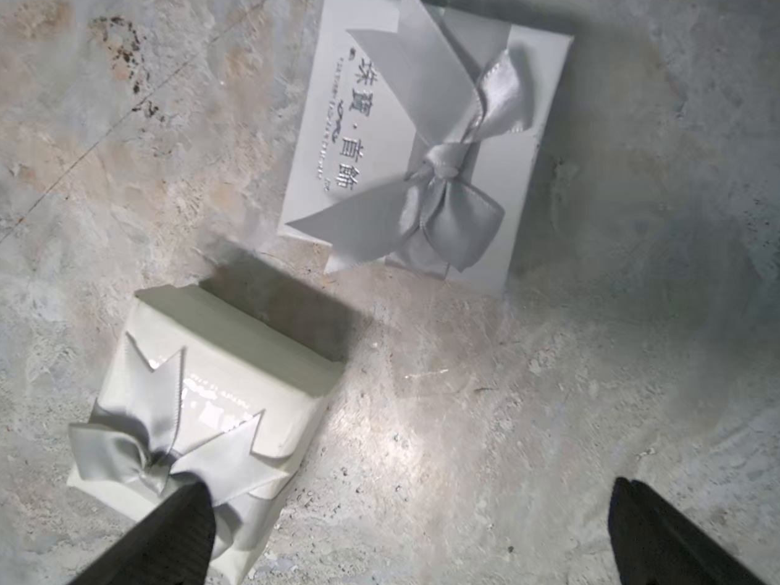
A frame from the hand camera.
Question: Should the TCP slide left or right to align with the box at (361, 149)? Answer in a sentence.
Answer: Pretty sure it's left.

Question: To point my fingers straight at the box at (361, 149), up or down in my image? Answer in a sentence.
Answer: Head up to aim at the box at (361, 149).

Question: What is the depth value of the box at (361, 149)? No need to be exact. Answer in a sentence.
Answer: It's about 6 in away.

